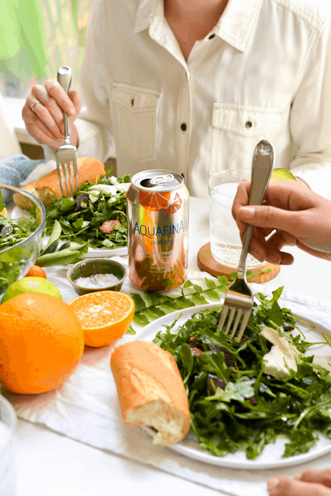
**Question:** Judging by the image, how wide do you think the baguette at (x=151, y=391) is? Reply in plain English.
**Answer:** 2.1 inches, roughly.

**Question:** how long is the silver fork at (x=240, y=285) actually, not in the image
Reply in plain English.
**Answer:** About 7.4 inches.

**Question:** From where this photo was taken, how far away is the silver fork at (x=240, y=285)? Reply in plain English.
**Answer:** It's about 22.5 inches away.

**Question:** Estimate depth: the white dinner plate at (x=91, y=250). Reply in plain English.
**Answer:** It's 28.4 inches away.

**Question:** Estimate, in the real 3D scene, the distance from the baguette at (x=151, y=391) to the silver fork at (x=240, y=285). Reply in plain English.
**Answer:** I'd say 5.9 inches.

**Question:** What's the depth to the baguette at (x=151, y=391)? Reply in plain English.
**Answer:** That's 18.7 inches.

